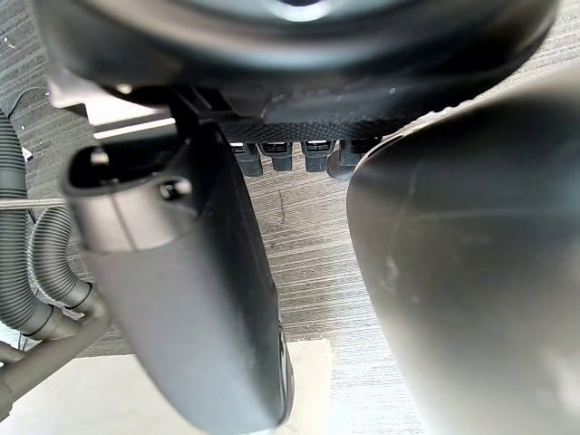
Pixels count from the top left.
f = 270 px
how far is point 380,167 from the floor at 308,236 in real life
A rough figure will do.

0.63 metres

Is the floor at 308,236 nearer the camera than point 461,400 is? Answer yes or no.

no

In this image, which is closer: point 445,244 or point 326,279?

point 445,244

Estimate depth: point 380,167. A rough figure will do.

0.09 metres

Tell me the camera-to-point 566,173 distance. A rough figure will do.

0.05 metres

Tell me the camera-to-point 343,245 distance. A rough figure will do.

0.70 metres

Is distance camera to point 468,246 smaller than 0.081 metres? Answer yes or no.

yes

